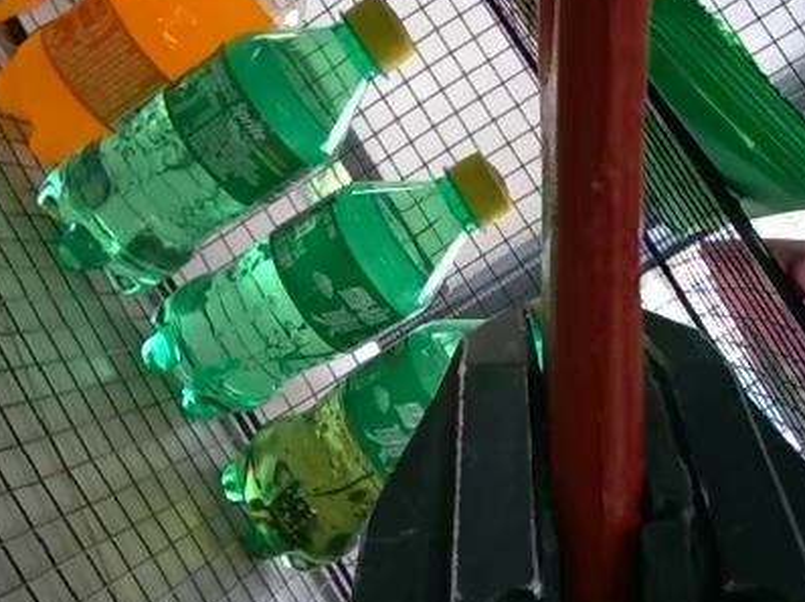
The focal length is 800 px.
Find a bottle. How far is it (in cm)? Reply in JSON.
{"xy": [257, 118], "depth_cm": 29.0}
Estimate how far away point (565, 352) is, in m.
0.06
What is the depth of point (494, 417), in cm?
7.2
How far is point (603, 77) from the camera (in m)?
0.06
